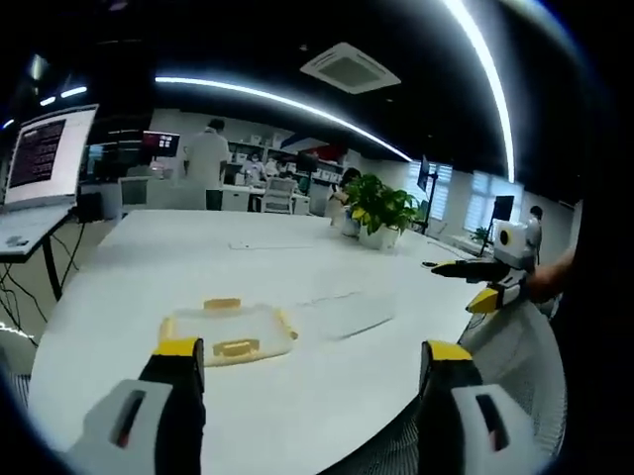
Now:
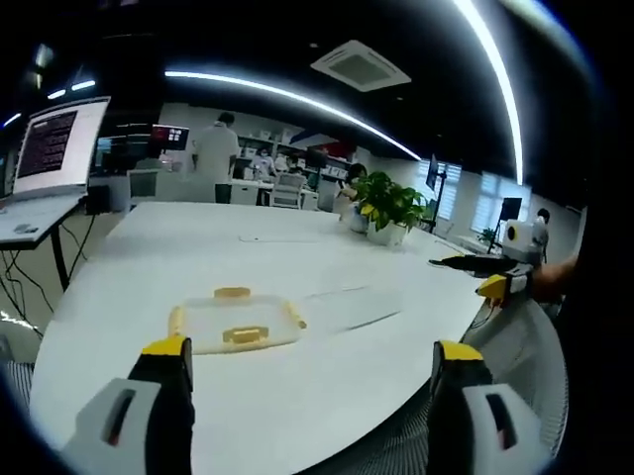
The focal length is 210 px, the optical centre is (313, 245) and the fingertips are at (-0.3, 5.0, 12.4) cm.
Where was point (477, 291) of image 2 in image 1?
[468, 309]
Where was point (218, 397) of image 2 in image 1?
[211, 410]
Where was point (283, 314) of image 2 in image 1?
[275, 323]
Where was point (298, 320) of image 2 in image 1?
[290, 330]
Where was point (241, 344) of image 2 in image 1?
[231, 357]
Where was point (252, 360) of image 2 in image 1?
[244, 373]
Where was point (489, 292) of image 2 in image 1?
[481, 308]
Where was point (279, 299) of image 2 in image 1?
[271, 308]
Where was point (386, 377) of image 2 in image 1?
[381, 385]
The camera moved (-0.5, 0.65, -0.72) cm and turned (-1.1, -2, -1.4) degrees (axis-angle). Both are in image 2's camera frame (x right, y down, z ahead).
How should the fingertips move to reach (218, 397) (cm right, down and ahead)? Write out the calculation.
Same point in image 1: (211, 410)
Lens distortion: too large to triangulate
Estimated depth ≈ 16.2 cm
Right of the camera ≈ -10.2 cm
Down from the camera ≈ 16.1 cm
From the fingertips = (right, down, depth) - fingertips = (-10.2, 16.1, 16.2) - (-0.3, 5.0, 12.4) = (-9.9, 11.1, 3.8) cm
If I closed now, would that point be between the fingertips? no
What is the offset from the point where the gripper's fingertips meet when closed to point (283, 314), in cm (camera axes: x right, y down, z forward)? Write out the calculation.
Same point in image 1: (275, 323)
Lens distortion: small
With the camera's turn undone = (275, 323) rotated by (1.1, 2, 1.4) degrees = (281, 317)
Shift in y = 317 - 314 = 3 px, too small to triangulate
Estimated depth ≈ 32.5 cm
Right of the camera ≈ -4.9 cm
Down from the camera ≈ 11.1 cm
From the fingertips = (right, down, depth) - fingertips = (-4.9, 11.1, 32.5) - (-0.3, 5.0, 12.4) = (-4.6, 6.1, 20.1) cm
If I closed now, would that point be between the fingertips? no
